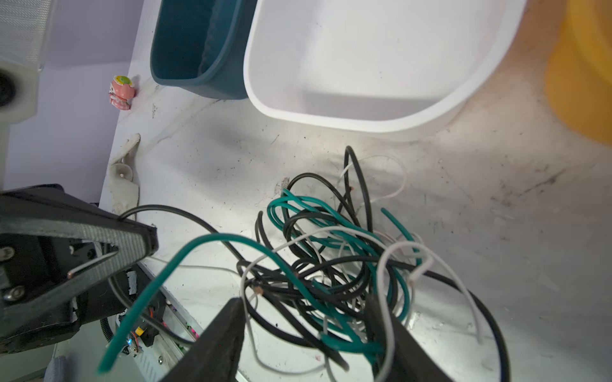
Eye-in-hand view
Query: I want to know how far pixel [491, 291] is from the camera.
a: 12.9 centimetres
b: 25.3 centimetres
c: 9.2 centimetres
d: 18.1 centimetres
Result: a
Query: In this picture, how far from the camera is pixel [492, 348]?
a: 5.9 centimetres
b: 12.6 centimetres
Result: b
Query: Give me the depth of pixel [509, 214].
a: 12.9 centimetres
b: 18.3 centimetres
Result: a
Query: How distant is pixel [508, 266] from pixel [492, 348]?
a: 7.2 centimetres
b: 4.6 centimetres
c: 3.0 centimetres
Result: b
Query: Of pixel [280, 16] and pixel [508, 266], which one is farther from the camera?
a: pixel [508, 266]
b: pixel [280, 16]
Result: b
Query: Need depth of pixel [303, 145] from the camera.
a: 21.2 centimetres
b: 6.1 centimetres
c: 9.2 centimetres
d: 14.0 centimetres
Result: a
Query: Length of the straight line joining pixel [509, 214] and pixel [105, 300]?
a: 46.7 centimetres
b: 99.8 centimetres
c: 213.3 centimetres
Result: a
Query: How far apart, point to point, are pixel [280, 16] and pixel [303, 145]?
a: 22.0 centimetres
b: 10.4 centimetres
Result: b
